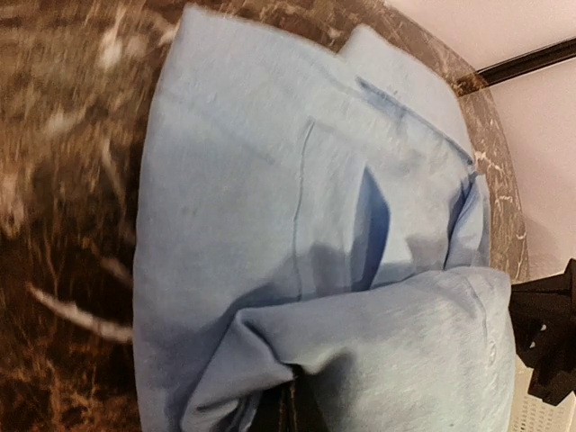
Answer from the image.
Which has more distance from the camera: the point at (454, 33) or the point at (357, 350)?
Answer:
The point at (454, 33).
How much distance separates the camera from the point at (229, 327)? Write numbers in words.
Answer:
Eighty-eight millimetres.
How far does the point at (256, 142) lie from the point of view of this shot? Write numbers in words.
Answer:
One hundred eight millimetres.
Which is farther away in this picture, the point at (256, 175) or the point at (515, 144)?
Answer:
The point at (515, 144).
what is distance of the point at (379, 307) to the camera
Write numbers in words.
Answer:
One hundred twelve millimetres.
Tell me how far it is between the point at (229, 327) and the point at (357, 350). Write numbers in words.
Answer:
Forty-five millimetres.
